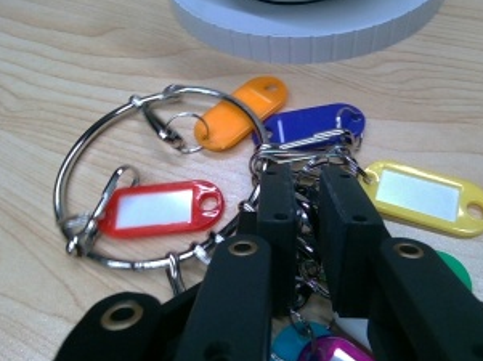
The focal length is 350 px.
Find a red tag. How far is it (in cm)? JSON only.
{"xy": [164, 209], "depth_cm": 13.2}
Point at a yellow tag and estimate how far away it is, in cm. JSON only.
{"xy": [426, 198], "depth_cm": 12.3}
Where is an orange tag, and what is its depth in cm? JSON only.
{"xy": [262, 92], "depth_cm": 16.0}
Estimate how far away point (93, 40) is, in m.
0.197
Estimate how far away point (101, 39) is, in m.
0.197
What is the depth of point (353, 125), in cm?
14.5
